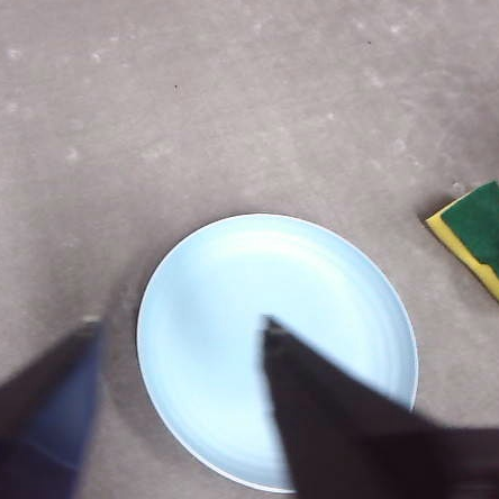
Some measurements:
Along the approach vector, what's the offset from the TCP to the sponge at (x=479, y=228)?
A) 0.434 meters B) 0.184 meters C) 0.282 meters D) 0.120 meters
C
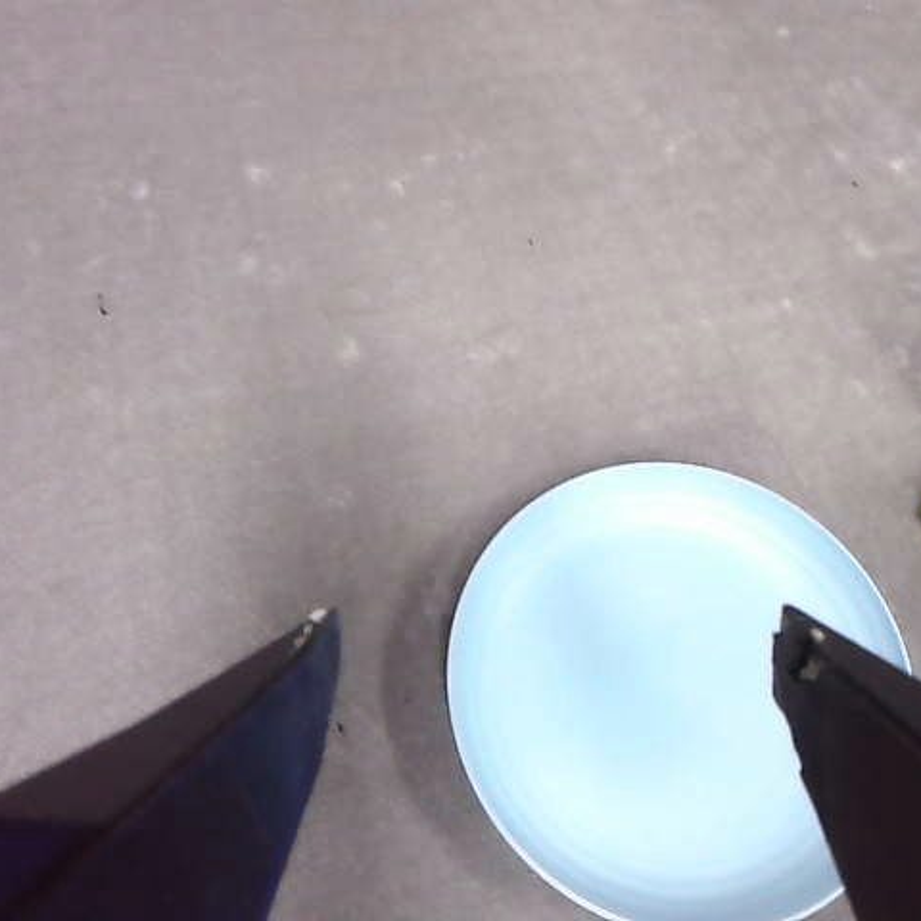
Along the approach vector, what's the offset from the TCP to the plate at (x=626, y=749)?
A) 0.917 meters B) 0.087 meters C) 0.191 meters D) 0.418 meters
C
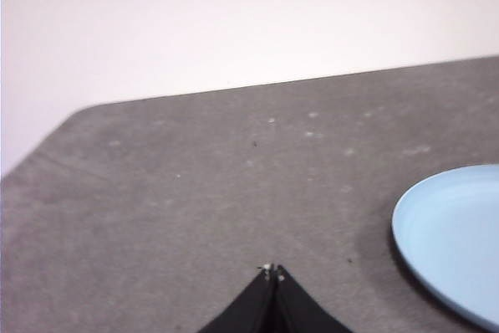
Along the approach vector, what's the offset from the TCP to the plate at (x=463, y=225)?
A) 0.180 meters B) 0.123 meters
A
